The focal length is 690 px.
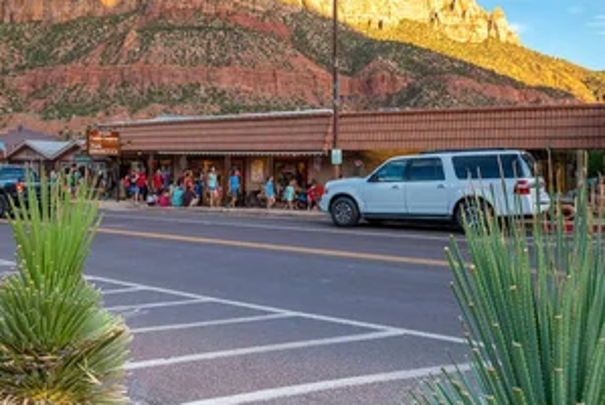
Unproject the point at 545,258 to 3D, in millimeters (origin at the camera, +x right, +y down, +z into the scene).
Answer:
(695, 154, 2090)

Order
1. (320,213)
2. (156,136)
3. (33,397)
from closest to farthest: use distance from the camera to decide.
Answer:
(33,397), (320,213), (156,136)

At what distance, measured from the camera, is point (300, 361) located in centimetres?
605

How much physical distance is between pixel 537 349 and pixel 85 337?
8.35ft

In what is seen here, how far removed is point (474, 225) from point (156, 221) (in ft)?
68.5

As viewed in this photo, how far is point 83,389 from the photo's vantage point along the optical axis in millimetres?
3735

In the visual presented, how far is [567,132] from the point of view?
2349 cm

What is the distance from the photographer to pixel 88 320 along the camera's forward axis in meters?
3.79

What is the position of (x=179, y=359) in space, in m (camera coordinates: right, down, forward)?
(-1.09, 1.36, 6.15)

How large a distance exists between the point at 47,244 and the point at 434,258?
32.7 ft

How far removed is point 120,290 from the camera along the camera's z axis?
9.72 metres

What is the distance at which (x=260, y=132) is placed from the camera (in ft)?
97.9

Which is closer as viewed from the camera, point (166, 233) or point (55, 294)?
point (55, 294)

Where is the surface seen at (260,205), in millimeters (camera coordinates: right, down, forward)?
(-1930, 98, 30824)

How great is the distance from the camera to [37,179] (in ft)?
13.7

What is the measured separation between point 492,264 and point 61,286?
2.46 meters

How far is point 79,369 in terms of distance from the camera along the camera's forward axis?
147 inches

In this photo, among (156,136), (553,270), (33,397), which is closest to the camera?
(553,270)

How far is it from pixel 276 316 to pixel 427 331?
1.72 metres

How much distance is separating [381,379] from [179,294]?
4.57 meters

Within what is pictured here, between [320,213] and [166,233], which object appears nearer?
[166,233]

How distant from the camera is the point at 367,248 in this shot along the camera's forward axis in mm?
14417

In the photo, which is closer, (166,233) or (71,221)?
(71,221)
